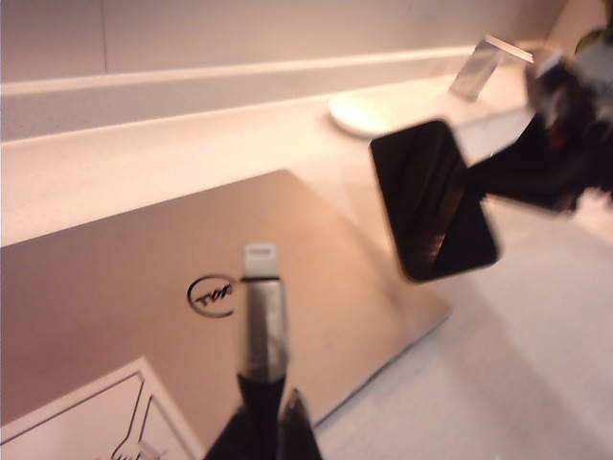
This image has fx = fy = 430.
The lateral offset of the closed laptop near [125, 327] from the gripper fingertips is 11.4 centimeters to the left.
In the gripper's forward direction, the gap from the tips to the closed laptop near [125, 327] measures 15.0 centimeters.
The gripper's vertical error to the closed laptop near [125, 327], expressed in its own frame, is 11.1 centimeters down.
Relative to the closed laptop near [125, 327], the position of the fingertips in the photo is lower.
